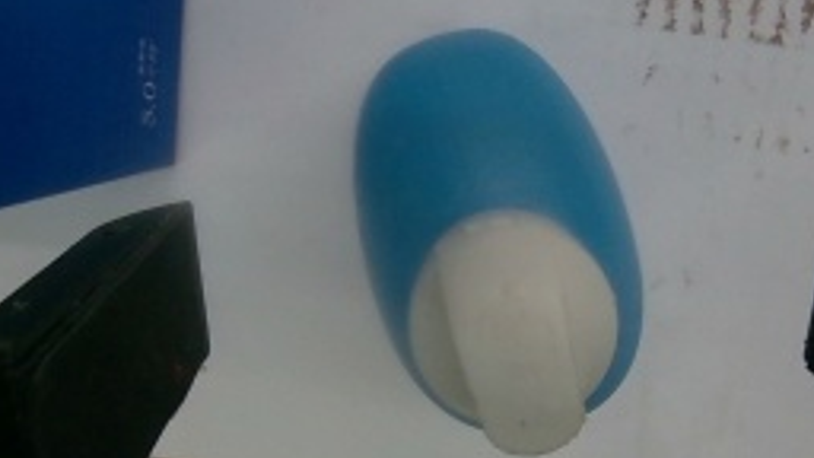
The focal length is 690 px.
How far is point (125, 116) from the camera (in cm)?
24.8
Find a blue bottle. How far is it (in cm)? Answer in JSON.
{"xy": [497, 243], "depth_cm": 10.6}
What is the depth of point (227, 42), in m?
0.29
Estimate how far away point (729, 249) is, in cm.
29.2
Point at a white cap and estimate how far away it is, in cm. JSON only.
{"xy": [513, 297], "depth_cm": 9.9}
